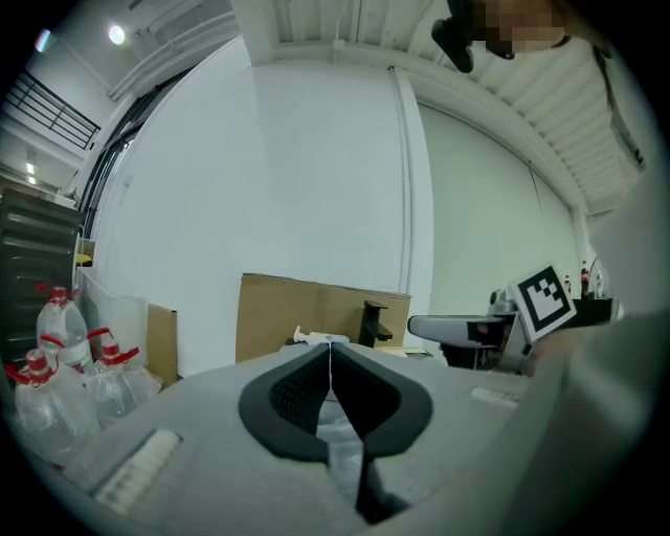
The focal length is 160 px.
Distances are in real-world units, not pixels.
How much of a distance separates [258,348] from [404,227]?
0.719m

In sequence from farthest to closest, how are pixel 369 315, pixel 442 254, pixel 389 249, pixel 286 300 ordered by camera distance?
pixel 442 254, pixel 389 249, pixel 286 300, pixel 369 315

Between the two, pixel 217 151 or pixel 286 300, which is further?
pixel 217 151

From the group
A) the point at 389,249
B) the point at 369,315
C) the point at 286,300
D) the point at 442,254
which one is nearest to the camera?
the point at 369,315

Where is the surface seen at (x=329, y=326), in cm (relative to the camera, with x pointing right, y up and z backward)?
(-1.4, -20.2, -51.3)

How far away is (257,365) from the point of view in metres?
0.070

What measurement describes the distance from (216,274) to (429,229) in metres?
0.872

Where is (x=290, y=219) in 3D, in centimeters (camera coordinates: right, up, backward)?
(-16.3, 18.0, -57.9)

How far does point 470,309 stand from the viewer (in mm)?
761

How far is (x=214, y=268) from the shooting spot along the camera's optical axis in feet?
1.811

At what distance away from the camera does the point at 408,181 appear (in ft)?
1.985

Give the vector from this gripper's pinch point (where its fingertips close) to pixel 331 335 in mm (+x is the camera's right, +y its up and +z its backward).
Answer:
(-14, -158, -349)

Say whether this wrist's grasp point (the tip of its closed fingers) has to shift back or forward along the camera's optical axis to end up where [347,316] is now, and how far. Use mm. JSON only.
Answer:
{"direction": "forward", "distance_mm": 406}

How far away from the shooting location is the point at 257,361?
7.5cm

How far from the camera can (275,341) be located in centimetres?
50.7

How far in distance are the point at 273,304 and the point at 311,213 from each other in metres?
0.363

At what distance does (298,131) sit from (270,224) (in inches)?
19.96

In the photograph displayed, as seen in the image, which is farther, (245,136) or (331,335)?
(245,136)

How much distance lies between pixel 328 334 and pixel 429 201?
64.8 centimetres

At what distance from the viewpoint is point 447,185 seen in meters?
0.824

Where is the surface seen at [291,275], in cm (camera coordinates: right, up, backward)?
(-15.0, -3.4, -55.5)

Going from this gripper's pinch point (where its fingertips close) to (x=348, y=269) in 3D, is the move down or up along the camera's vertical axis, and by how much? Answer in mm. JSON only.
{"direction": "up", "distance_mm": 42}

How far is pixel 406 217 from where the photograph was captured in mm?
587

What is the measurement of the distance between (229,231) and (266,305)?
1.104 ft

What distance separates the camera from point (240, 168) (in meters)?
0.597

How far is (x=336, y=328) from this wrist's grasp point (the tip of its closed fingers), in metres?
0.431

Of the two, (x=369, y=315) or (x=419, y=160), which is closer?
(x=369, y=315)
